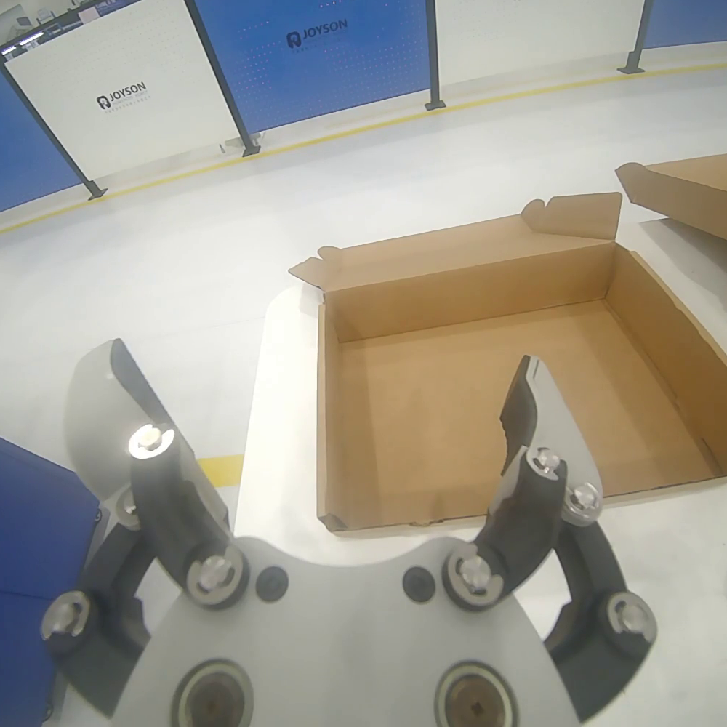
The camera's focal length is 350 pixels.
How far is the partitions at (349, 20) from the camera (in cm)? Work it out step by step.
Actual size ≈ 144.3 cm
Edges: (215, 55), (425, 1)
Apparent size = √((425 − 215)² + (55 − 1)²) = 217 px
Depth = focal length × actual size ÷ apparent size = 350 × 144.3 ÷ 217 = 232.7 cm
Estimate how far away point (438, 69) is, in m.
2.44
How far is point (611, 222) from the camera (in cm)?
35.5
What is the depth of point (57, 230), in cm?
269.6
